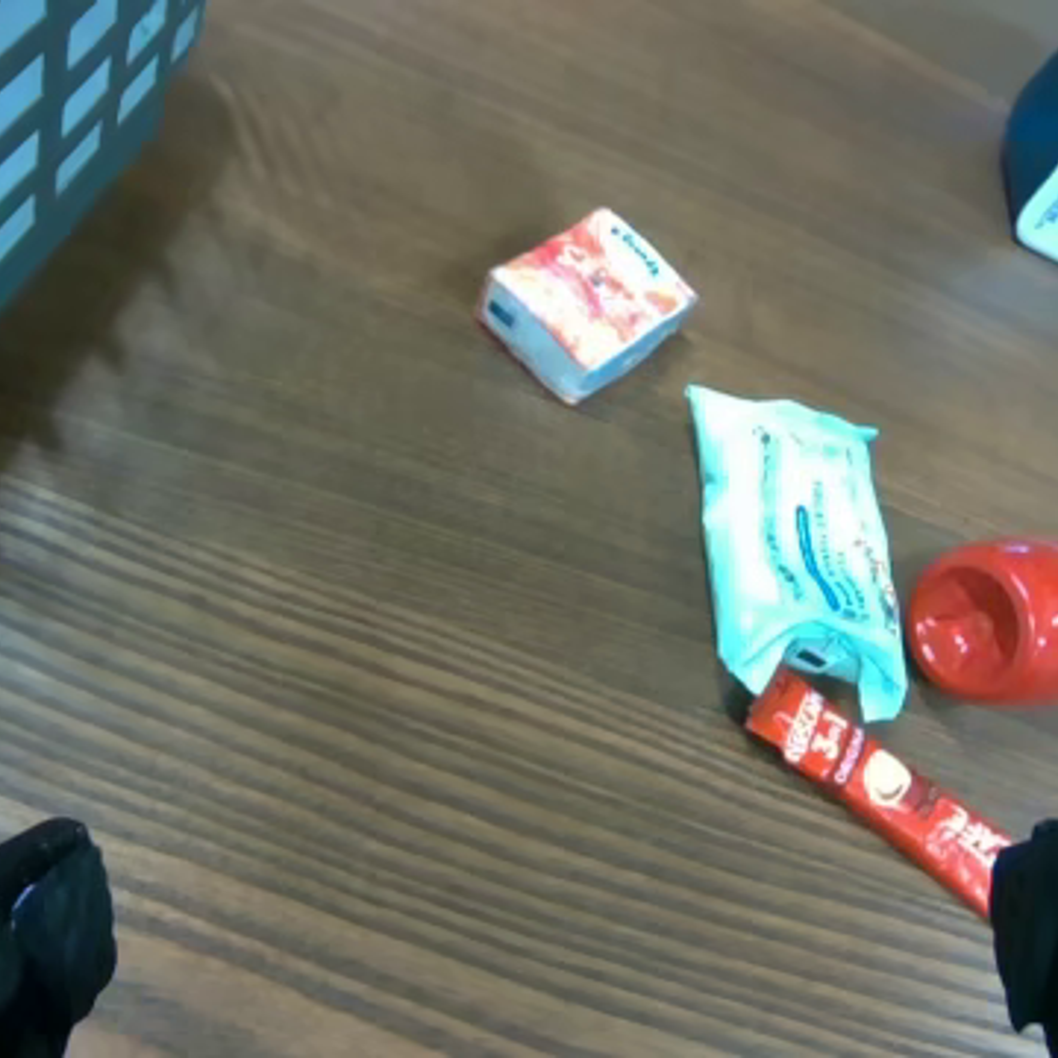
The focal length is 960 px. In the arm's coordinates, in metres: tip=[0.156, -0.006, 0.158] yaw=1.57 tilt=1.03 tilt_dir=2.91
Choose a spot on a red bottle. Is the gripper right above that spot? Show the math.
Red bottle: pixel (1050, 618)
Going straight down, the gripper lands at: (305, 997)
Error right in the image ~ 0.221 m
Error up in the image ~ 0.119 m
Image right, in the arm's axes = (cos(yaw), sin(yaw)) = (cos(1.57), sin(1.57)) = (0.001, 1.000)
Image up, in the arm's axes = (-sin(yaw), cos(yaw)) = (-1.000, 0.001)
Move = error right * image right + error up * image up = 0.221 * (0.001, 1.000) + 0.119 * (-1.000, 0.001) = (-0.119, 0.221) m
New position = tip + move = (0.156, -0.006) + (-0.119, 0.221) = (0.037, 0.215) m
Distance to move = sqrt((-0.119)**2 + 0.221**2) = 0.251 m
Lined up (within 0.02 m)? 0.251 >= 0.02, so no
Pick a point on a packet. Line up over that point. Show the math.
Packet: pixel (789, 498)
Going straight down, the gripper lands at: (305, 997)
Error right in the image ~ 0.139 m
Error up in the image ~ 0.162 m
Image right, in the arm's axes = (cos(yaw), sin(yaw)) = (cos(1.57), sin(1.57)) = (0.001, 1.000)
Image up, in the arm's axes = (-sin(yaw), cos(yaw)) = (-1.000, 0.001)
Move = error right * image right + error up * image up = 0.139 * (0.001, 1.000) + 0.162 * (-1.000, 0.001) = (-0.162, 0.139) m
New position = tip + move = (0.156, -0.006) + (-0.162, 0.139) = (-0.006, 0.133) m
Distance to move = sqrt((-0.162)**2 + 0.139**2) = 0.213 m
Lined up before the move (within 0.02 m)? 0.213 >= 0.02, so no
